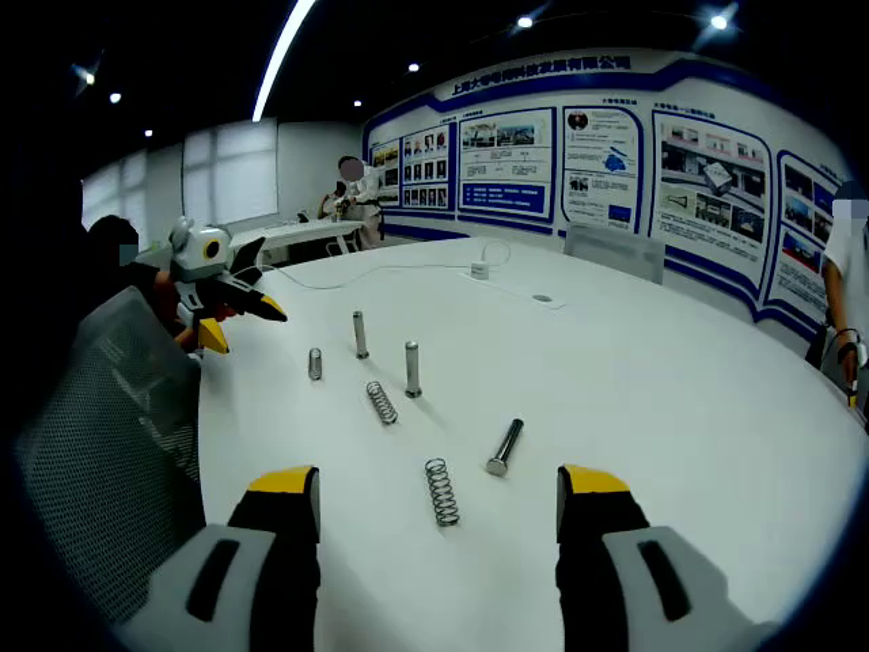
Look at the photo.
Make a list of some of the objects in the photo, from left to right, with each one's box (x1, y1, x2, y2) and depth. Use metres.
metal pin: [308, 348, 322, 380]; 0.328 m
metal spring: [365, 380, 398, 425]; 0.254 m
white information board: [371, 140, 401, 206]; 3.758 m
white information board: [402, 125, 451, 211]; 3.079 m
metal pin: [406, 341, 422, 398]; 0.279 m
metal spring: [425, 458, 459, 527]; 0.168 m
white information board: [459, 109, 554, 221]; 2.300 m
white power adapter: [470, 261, 489, 280]; 0.634 m
metal pin: [486, 418, 524, 477]; 0.194 m
white information board: [562, 106, 642, 232]; 1.547 m
gray mesh chair: [563, 224, 665, 284]; 0.887 m

